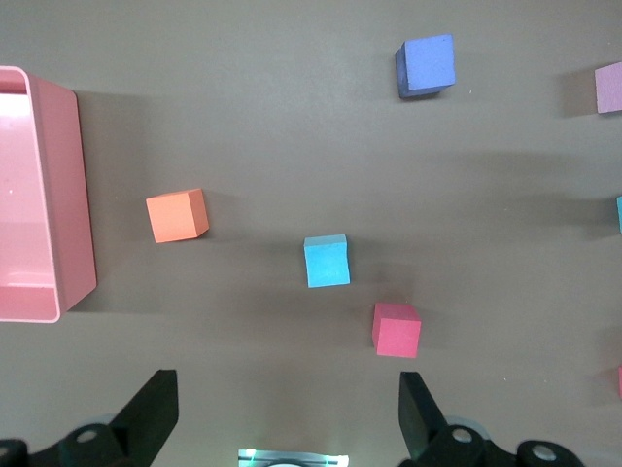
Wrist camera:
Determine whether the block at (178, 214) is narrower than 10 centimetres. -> yes
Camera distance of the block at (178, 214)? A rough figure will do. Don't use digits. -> fifty-one centimetres
